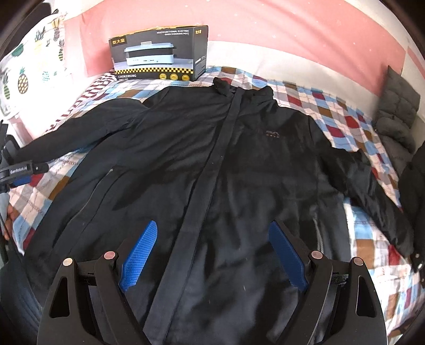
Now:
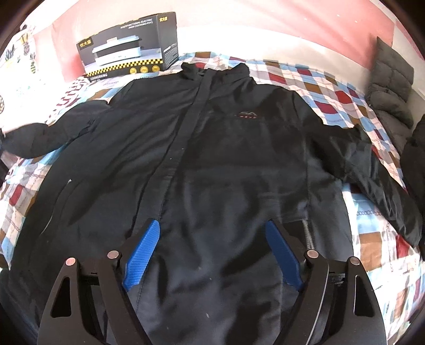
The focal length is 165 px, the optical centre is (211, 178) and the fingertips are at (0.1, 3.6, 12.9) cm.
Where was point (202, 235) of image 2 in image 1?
[242, 223]
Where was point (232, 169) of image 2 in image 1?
[261, 175]
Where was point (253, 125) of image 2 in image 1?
[276, 143]
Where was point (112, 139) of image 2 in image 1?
[155, 138]
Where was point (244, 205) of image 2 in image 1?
[272, 203]
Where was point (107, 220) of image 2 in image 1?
[159, 207]
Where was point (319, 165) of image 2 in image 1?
[327, 180]
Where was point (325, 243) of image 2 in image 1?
[330, 241]
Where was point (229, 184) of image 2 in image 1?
[260, 187]
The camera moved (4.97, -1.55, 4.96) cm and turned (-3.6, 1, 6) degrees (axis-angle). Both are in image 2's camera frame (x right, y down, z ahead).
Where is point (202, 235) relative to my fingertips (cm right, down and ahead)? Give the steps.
Match in image 1: (242, 223)
Lens distortion: small
Corrected for the turn = (242, 223) rotated by (3.6, -1, -6) degrees = (243, 209)
Parallax in x = 243 - 202 = 41 px
Pixels from centre = 243 - 211 = 32 px
Depth = (focal length * move right - pixels from centre * move ahead) / parallax = (165 * 4.97 - 32 * 4.96) / 41 = (820.05 - 158.72) / 41 = 661.33 / 41 = 16.1 cm
Right of the camera ~ -0.9 cm
Down from the camera ~ 5.9 cm
Offset = (right, down, depth) - fingertips = (-0.9, 5.9, 16.1) - (0.1, 3.6, 12.9) = (-1.0, 2.3, 3.2) cm
Between the fingers? no
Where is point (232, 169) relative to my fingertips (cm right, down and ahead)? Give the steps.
Match in image 1: (261, 175)
Lens distortion: too large to triangulate
Depth ~ 20.6 cm
Right of the camera = (x - centre x) * depth / focal length = (232 - 211) * 20.6 / 165 = 2.6 cm
Down from the camera = (y - centre y) * depth / focal length = (169 - 178) * 20.6 / 165 = -1.1 cm
Offset = (right, down, depth) - fingertips = (2.6, -1.1, 20.6) - (0.1, 3.6, 12.9) = (2.5, -4.7, 7.7) cm
Between the fingers? no
